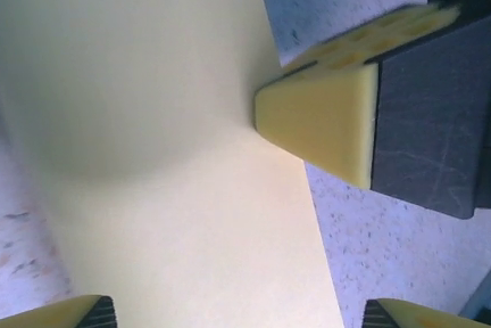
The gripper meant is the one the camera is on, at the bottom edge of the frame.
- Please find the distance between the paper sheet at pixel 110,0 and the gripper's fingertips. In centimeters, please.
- Straight-line range from the fingertips to the paper sheet at pixel 110,0: 8.3 centimeters.
